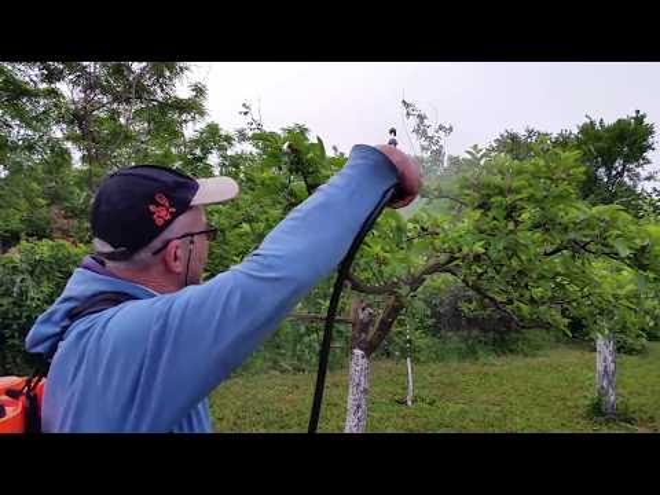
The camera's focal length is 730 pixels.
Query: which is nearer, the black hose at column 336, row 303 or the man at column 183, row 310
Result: the man
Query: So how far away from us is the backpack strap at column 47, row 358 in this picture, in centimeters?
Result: 136.8 centimeters
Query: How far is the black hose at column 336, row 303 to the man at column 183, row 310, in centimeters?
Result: 34.0 centimeters
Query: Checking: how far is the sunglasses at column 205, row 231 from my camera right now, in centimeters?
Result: 144.6 centimeters
